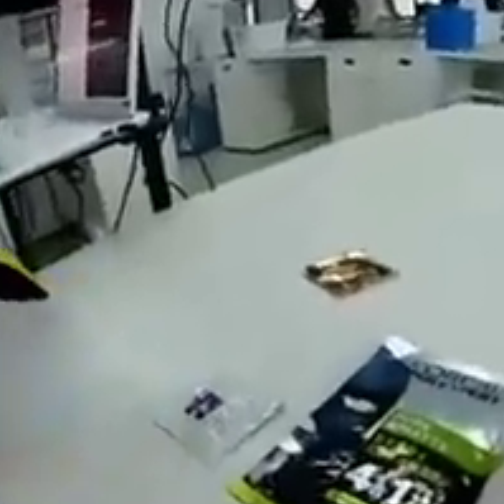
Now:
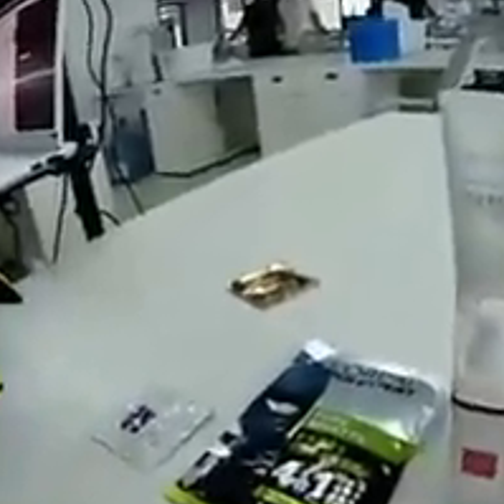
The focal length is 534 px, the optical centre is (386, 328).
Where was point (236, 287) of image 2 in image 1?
[311, 272]
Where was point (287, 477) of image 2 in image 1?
[362, 481]
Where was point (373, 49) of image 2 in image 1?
[448, 38]
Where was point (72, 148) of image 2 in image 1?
[144, 117]
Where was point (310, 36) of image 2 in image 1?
[384, 21]
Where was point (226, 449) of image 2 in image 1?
[298, 445]
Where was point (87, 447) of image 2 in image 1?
[148, 431]
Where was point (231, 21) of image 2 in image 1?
[304, 2]
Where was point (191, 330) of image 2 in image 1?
[263, 314]
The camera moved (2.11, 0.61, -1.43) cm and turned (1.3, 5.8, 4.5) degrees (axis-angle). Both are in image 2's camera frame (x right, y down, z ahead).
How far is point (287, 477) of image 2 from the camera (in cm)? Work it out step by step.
Match in image 1: (362, 481)
Lens distortion: too large to triangulate
Depth ~ 27.8 cm
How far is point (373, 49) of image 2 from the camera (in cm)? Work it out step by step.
Match in image 1: (448, 38)
Lens distortion: too large to triangulate
Depth ~ 273.0 cm
